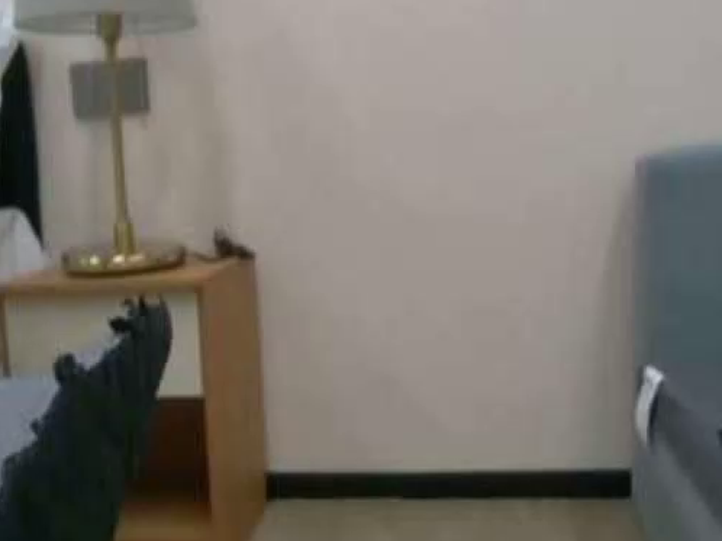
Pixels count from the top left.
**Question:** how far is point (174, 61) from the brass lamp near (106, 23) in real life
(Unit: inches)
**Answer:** approx. 10.4 in

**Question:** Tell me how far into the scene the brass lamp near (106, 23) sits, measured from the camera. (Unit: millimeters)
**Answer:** approx. 1329 mm

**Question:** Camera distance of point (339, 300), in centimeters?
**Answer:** approx. 157.3 cm

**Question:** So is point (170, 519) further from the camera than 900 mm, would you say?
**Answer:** yes

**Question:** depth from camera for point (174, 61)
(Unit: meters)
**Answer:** approx. 1.588 m

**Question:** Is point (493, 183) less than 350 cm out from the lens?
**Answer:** yes

